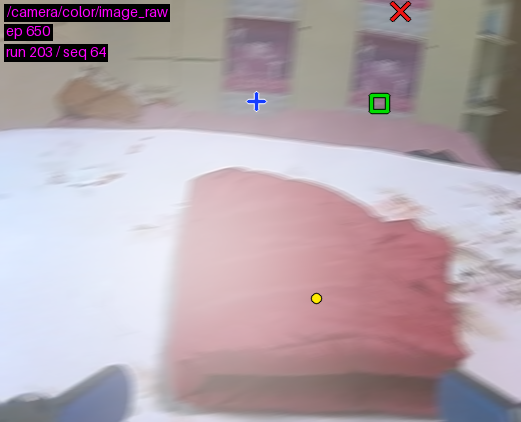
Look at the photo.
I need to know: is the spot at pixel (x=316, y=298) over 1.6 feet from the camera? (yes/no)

No

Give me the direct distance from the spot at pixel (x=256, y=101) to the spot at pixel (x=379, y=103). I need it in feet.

Around 2.5 feet

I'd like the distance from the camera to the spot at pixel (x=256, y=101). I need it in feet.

Around 9.3 feet

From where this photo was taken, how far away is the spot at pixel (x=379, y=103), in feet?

Around 9.1 feet

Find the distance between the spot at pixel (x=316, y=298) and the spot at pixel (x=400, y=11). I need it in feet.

Around 8.7 feet

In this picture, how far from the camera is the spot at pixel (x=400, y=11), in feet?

Around 8.3 feet

